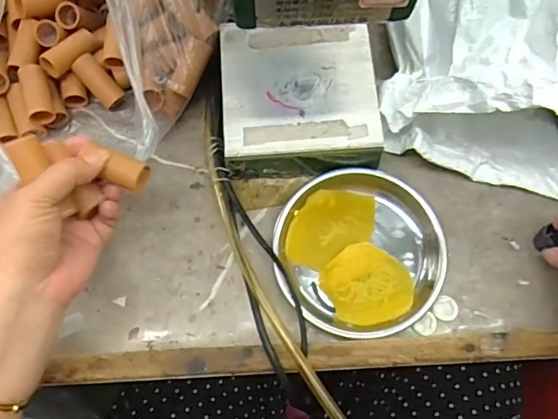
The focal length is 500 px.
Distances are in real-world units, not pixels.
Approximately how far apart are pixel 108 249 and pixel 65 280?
91 millimetres

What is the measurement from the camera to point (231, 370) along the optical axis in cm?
35.1

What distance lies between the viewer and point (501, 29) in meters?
0.38

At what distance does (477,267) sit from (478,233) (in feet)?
0.09

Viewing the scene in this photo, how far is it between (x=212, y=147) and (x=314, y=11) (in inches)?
7.54

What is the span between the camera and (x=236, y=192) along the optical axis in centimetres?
41.8

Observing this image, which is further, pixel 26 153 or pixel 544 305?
pixel 544 305

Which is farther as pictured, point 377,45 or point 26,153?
point 377,45

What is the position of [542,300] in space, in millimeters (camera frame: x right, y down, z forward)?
(206, 71, 391)

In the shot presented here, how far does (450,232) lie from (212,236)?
19.5cm

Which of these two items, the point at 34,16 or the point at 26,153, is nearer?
the point at 26,153

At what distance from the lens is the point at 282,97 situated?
1.286 ft

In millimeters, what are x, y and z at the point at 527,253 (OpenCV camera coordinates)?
(200, 36, 404)

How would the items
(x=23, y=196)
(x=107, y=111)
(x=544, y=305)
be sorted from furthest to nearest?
1. (x=107, y=111)
2. (x=544, y=305)
3. (x=23, y=196)

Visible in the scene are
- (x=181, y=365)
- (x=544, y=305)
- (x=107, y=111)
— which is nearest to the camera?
(x=181, y=365)

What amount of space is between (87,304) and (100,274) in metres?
0.03

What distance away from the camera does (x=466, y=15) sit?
38.4cm

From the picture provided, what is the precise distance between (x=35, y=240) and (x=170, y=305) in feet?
0.41

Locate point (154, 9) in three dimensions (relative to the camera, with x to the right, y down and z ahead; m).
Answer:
(-0.102, -0.163, 0.407)

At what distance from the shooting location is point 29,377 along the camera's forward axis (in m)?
0.30

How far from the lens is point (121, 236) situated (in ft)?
1.34

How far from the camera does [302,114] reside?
38.8 centimetres

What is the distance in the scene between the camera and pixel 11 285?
29.1 centimetres
